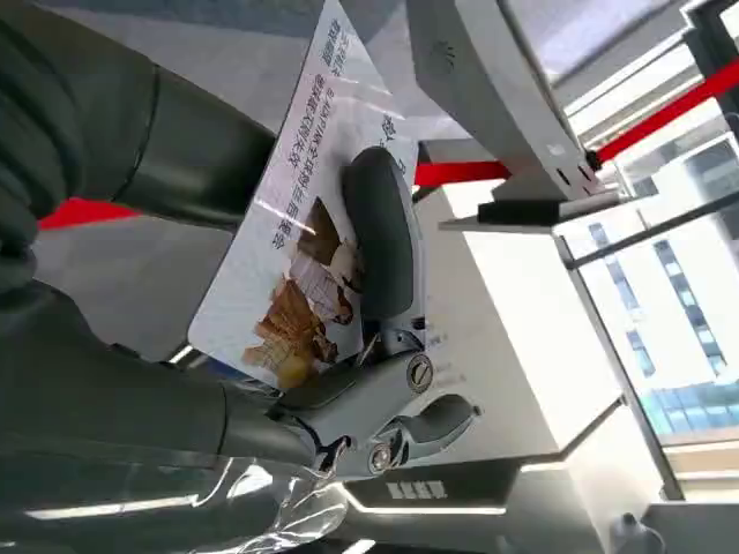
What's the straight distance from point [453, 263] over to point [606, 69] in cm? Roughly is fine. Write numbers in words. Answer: one hundred sixty-one centimetres
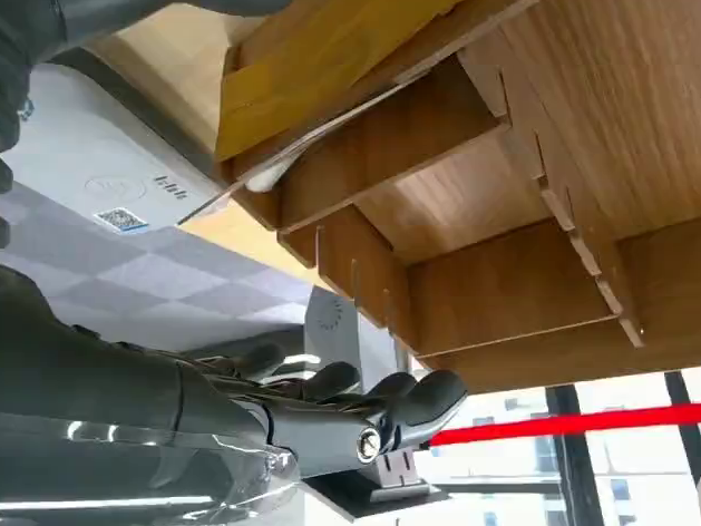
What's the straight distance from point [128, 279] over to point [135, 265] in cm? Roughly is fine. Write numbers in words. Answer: twenty centimetres
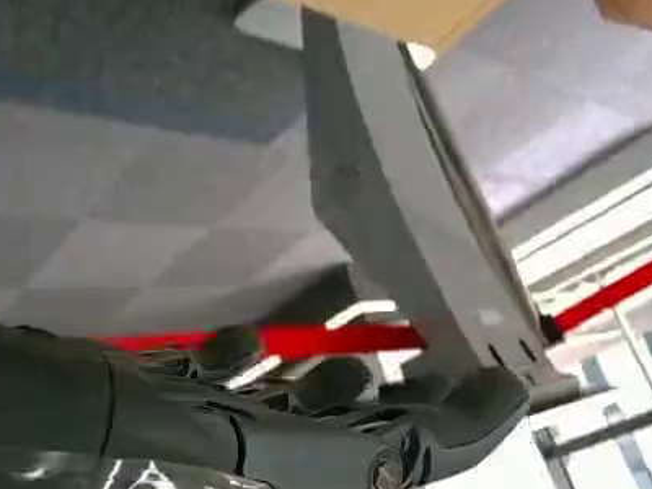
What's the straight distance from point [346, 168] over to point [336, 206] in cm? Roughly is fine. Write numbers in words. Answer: eight centimetres
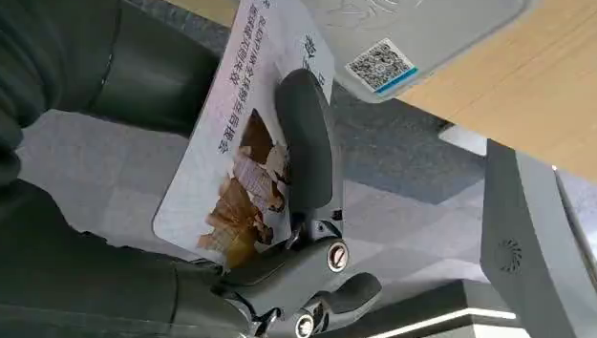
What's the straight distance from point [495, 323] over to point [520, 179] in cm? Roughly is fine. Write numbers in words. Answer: two hundred thirty-eight centimetres
